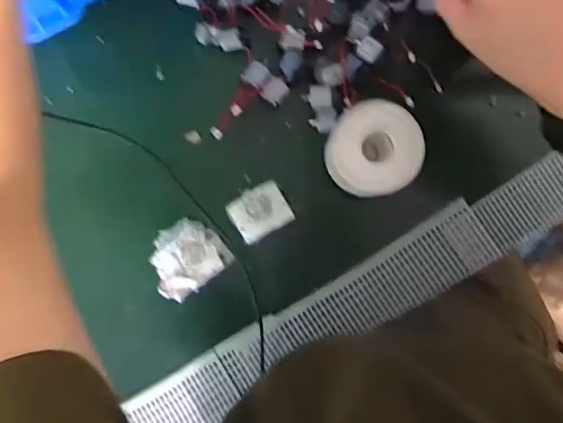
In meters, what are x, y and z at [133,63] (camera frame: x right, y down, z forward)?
(-0.130, -0.130, 0.453)

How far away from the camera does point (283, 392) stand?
11.88 inches

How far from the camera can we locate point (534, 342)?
568mm

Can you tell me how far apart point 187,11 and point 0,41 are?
21.6 centimetres

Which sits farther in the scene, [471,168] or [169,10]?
[471,168]

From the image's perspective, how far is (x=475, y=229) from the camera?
16.84 inches

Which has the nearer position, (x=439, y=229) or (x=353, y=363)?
(x=353, y=363)

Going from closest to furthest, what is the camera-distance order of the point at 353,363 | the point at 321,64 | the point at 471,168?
the point at 353,363, the point at 321,64, the point at 471,168

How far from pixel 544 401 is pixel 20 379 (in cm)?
25.9

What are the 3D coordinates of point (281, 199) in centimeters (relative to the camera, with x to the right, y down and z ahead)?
(0.0, -1.0, 43.4)

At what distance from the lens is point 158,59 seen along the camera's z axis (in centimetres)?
45.8

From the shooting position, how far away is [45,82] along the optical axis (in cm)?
42.5

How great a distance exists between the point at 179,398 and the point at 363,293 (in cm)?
17.4

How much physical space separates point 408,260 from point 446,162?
15.5cm

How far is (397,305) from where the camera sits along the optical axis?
43.0cm

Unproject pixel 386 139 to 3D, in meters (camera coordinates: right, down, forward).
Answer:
(0.073, -0.050, 0.367)

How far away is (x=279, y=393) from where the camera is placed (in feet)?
0.988

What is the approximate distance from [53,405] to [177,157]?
0.969 feet

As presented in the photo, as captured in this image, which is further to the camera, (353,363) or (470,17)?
(353,363)

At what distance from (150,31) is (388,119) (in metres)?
0.225

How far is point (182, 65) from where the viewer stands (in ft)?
1.524

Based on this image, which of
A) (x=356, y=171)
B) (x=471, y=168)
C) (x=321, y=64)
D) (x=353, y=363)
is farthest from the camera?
(x=471, y=168)

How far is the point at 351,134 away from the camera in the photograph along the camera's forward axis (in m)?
0.369
